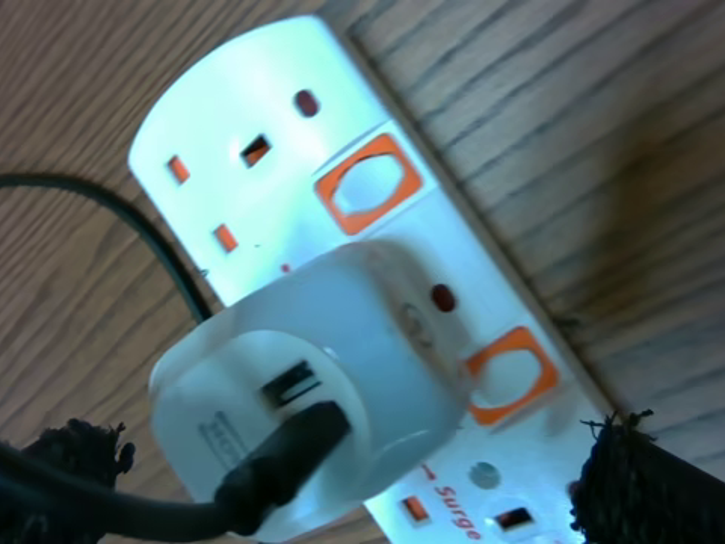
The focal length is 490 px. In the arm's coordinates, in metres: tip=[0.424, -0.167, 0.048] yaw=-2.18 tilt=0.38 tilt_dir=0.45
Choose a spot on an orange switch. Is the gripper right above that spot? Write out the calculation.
Orange switch: pixel (367, 191)
Going straight down, the gripper lands at: (354, 450)
Offset right in the image ≈ -0.008 m (measured parallel to the ground, though from here the point appears right of the landing spot)
Offset up in the image ≈ 0.047 m
Image right, in the arm's axes = (cos(yaw), sin(yaw)) = (cos(-2.18), sin(-2.18)) = (-0.572, -0.820)
Image up, in the arm's axes = (-sin(yaw), cos(yaw)) = (0.820, -0.572)
Move = offset right * image right + offset up * image up = -0.008 * (-0.572, -0.820) + 0.047 * (0.820, -0.572) = (0.043, -0.020) m
Goal = tip + move = (0.424, -0.167) + (0.043, -0.020) = (0.467, -0.187) m
Distance to move = sqrt(0.043^2 + (-0.020)^2) = 0.047 m
Lined up (within 0.02 m)? 0.047 >= 0.02, so no
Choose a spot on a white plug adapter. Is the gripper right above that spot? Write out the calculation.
White plug adapter: pixel (331, 370)
Going straight down, the gripper lands at: (354, 450)
Offset right in the image ≈ -0.002 m
Offset up in the image ≈ 0.019 m
Image right, in the arm's axes = (cos(yaw), sin(yaw)) = (cos(-2.18), sin(-2.18)) = (-0.572, -0.820)
Image up, in the arm's axes = (-sin(yaw), cos(yaw)) = (0.820, -0.572)
Move = offset right * image right + offset up * image up = -0.002 * (-0.572, -0.820) + 0.019 * (0.820, -0.572) = (0.017, -0.009) m
Goal = tip + move = (0.424, -0.167) + (0.017, -0.009) = (0.441, -0.176) m
Distance to move = sqrt(0.017^2 + (-0.009)^2) = 0.019 m
Lined up (within 0.02 m)? 0.019 < 0.02, so yes
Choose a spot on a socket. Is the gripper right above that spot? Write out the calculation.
Socket: pixel (252, 105)
Going straight down, the gripper lands at: (354, 450)
Offset right in the image ≈ -0.036 m
Offset up in the image ≈ 0.066 m
Image right, in the arm's axes = (cos(yaw), sin(yaw)) = (cos(-2.18), sin(-2.18)) = (-0.572, -0.820)
Image up, in the arm's axes = (-sin(yaw), cos(yaw)) = (0.820, -0.572)
Move = offset right * image right + offset up * image up = -0.036 * (-0.572, -0.820) + 0.066 * (0.820, -0.572) = (0.075, -0.008) m
Goal = tip + move = (0.424, -0.167) + (0.075, -0.008) = (0.499, -0.175) m
Distance to move = sqrt(0.075^2 + (-0.008)^2) = 0.075 m
Lined up (within 0.02 m)? 0.075 >= 0.02, so no
